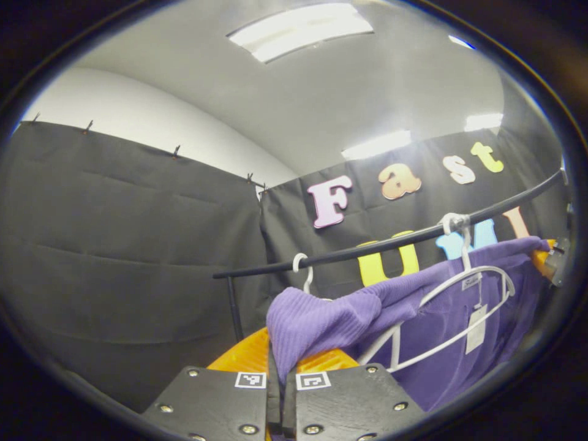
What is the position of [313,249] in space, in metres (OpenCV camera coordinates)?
(0.114, 0.187, 1.095)

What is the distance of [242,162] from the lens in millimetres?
2066

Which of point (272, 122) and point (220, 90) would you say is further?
point (272, 122)

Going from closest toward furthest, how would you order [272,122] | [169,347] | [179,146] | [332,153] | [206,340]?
[169,347] < [206,340] < [179,146] < [272,122] < [332,153]

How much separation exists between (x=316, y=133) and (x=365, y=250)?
2757 millimetres

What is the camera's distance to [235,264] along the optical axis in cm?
105.0

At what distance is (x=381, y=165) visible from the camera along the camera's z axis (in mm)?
1100

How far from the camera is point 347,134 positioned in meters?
2.604

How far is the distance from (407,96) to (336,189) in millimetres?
2133

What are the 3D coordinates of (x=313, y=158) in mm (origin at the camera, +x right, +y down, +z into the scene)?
(341, -1191, 3157)

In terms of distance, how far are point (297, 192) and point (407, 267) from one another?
86.3 cm

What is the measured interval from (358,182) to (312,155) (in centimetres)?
218.6

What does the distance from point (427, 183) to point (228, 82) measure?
2215 millimetres

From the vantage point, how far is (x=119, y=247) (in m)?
0.565

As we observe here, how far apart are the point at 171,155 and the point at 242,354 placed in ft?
4.284

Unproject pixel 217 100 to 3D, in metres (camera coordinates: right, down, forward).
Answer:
(-0.890, -1.669, 1.827)

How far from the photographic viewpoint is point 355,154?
2.884 metres

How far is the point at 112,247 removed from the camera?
0.538 metres

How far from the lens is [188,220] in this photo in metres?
0.943

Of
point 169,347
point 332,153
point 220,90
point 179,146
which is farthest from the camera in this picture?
point 332,153

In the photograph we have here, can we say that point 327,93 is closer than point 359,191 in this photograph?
No

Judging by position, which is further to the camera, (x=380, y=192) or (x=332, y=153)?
(x=332, y=153)

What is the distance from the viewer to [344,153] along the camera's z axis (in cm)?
296.5
